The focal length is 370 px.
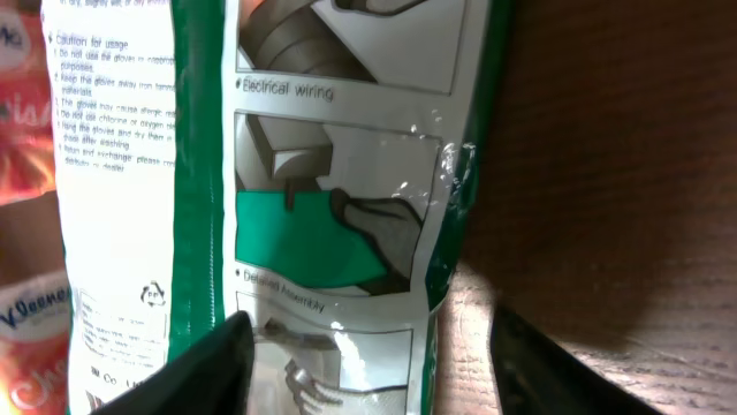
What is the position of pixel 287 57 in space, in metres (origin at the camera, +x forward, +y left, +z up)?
(0.078, 0.016, 0.031)

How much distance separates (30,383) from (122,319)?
0.088m

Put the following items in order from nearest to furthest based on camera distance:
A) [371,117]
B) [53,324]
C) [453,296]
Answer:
[371,117] < [453,296] < [53,324]

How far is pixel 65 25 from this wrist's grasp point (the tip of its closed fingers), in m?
0.114

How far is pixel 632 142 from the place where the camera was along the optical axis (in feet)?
0.259

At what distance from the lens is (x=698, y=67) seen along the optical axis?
0.071 metres

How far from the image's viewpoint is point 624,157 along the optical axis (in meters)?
0.080

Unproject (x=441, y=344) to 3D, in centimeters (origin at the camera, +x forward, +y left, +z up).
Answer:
(11.1, -2.3, -4.1)

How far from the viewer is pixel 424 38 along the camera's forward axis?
7.4cm

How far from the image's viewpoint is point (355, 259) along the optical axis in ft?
0.270

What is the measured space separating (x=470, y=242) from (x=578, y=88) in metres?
0.044

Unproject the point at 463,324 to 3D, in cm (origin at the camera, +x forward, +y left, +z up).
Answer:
(10.7, -2.8, -3.4)

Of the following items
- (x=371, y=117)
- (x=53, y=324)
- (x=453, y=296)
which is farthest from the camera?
(x=53, y=324)

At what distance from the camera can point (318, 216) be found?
0.269ft

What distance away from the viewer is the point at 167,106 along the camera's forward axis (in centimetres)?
9.4

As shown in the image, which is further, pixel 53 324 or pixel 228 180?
pixel 53 324

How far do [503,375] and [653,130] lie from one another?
0.062 metres

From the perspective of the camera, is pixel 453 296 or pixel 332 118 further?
pixel 453 296

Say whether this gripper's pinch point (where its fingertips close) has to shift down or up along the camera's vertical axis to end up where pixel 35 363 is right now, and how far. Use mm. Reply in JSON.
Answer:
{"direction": "down", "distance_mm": 32}

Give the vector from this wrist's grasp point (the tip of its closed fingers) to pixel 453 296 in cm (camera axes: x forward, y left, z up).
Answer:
(1.1, -2.5, 0.9)

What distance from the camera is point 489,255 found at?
3.88 inches

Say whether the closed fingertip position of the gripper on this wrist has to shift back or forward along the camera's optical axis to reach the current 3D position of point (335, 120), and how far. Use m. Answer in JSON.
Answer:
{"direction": "back", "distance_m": 0.018}

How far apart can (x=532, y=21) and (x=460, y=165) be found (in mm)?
37

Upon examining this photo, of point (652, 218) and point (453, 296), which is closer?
point (652, 218)

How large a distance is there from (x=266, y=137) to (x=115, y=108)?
1.95 inches

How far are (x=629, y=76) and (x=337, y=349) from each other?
86 millimetres

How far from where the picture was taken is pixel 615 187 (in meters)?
0.082
